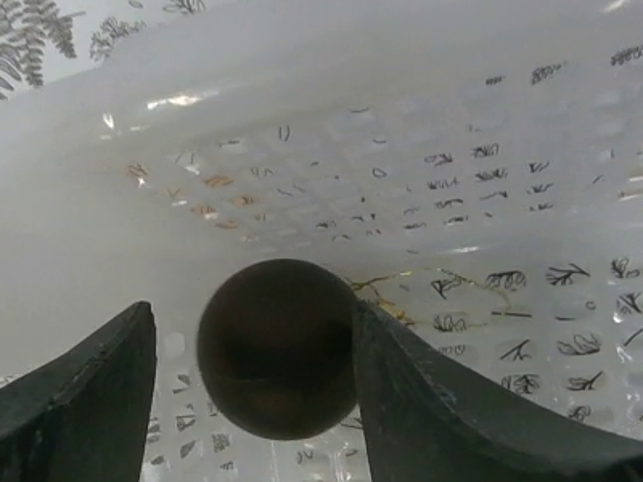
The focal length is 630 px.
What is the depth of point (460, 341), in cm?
18.3
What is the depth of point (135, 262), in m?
0.157
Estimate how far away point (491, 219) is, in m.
0.171
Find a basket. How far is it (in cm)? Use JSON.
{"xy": [513, 212], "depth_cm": 16.7}
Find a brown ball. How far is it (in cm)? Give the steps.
Pixel: (274, 333)
Endpoints: (274, 261), (277, 439)
Size in the image = sqrt((277 - 274)^2 + (439 - 261)^2) = 178 px
Actual size ≈ 4.4 cm
Distance = focal length * actual size / size in the image = 630 * 4.4 / 178 = 15.6 cm
